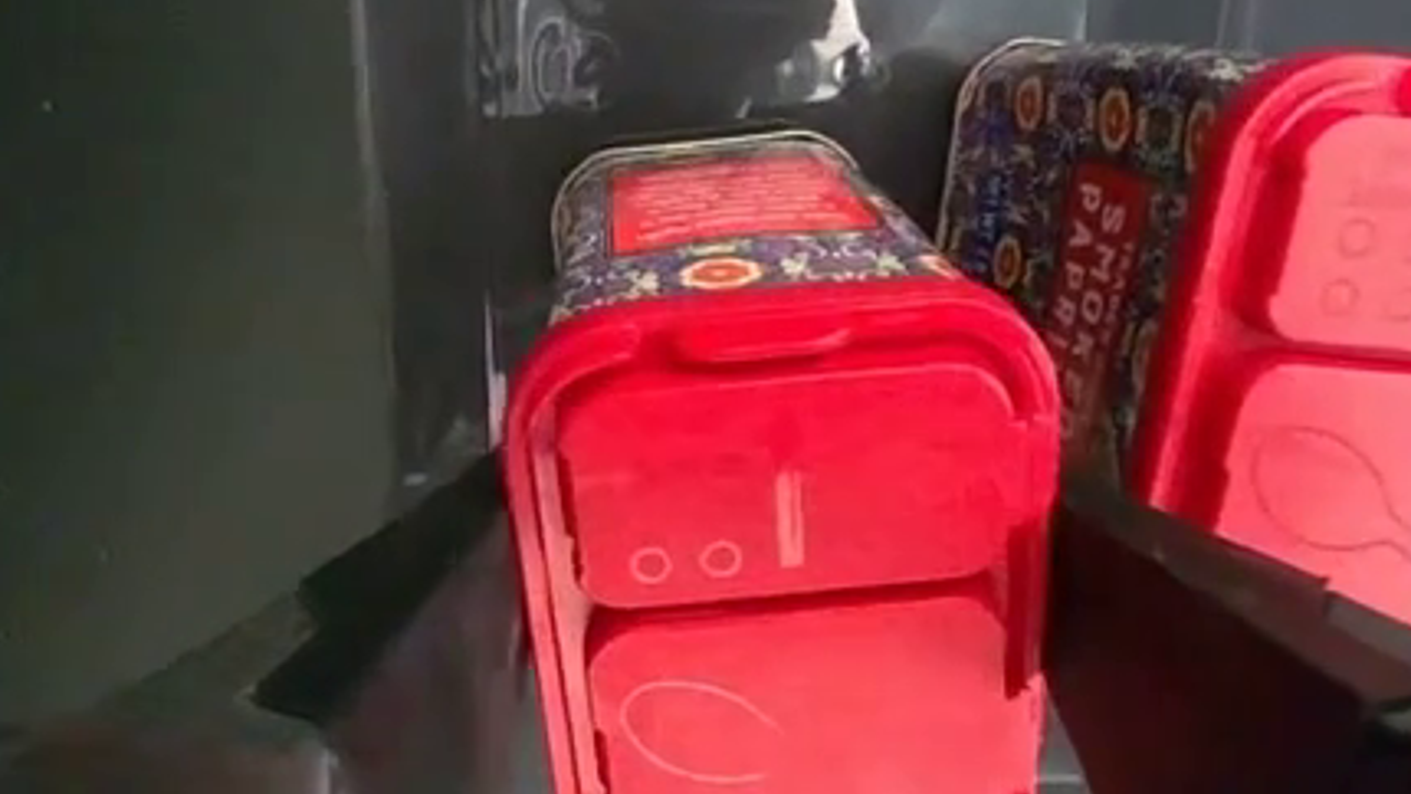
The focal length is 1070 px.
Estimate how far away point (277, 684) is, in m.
0.062
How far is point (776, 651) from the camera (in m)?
0.085
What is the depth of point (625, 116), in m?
0.177
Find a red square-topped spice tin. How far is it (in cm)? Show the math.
Pixel: (762, 543)
Edges: (513, 520), (1048, 520)
Size in the image = 1048 − 513 = 535 px
True size ≈ 4.2 cm
Depth = focal length × true size ÷ size in the image = 1070 × 4.2 ÷ 535 = 8.4 cm
